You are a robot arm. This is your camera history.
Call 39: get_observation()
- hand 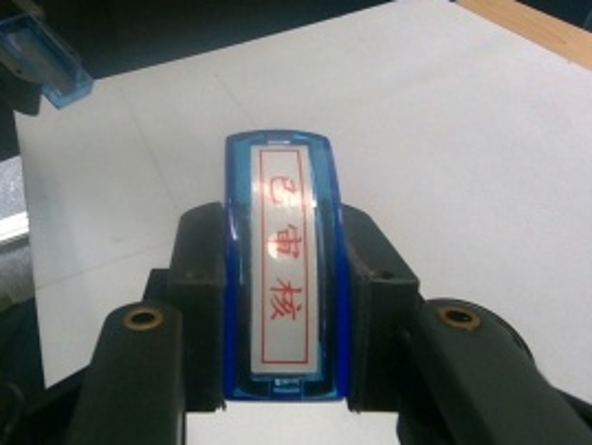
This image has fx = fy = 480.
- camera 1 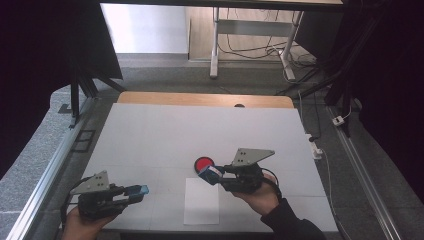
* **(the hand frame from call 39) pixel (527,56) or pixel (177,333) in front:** pixel (177,333)
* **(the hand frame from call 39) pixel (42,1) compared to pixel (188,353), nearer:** pixel (188,353)
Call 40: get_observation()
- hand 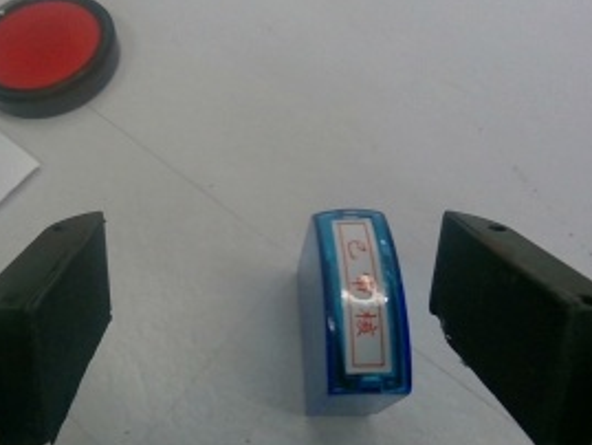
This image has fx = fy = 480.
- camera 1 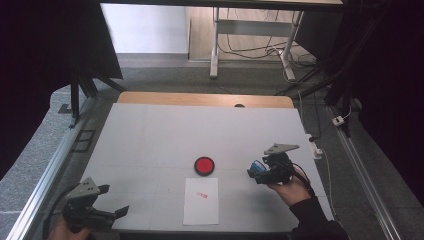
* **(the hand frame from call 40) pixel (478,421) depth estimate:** 16.1 cm
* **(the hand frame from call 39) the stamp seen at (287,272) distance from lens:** 8.7 cm
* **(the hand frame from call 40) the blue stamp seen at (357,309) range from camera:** 11.9 cm
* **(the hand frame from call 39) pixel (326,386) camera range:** 8.6 cm
